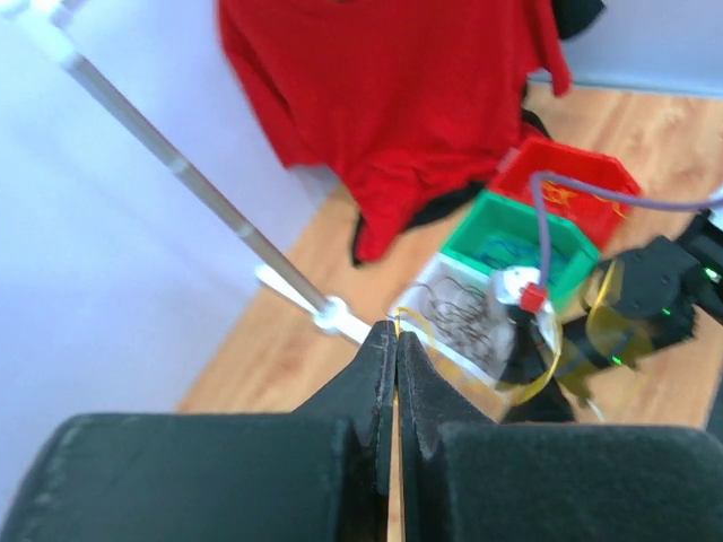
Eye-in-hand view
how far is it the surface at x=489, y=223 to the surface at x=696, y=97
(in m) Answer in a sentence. The estimated distance from the surface at x=696, y=97 to the surface at x=489, y=223 is 0.402 meters.
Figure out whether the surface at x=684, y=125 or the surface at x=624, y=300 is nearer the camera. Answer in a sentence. Of the surface at x=624, y=300 and the surface at x=684, y=125, the shallower in depth is the surface at x=624, y=300.
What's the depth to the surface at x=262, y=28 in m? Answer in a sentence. The distance from the camera to the surface at x=262, y=28 is 0.696 meters.
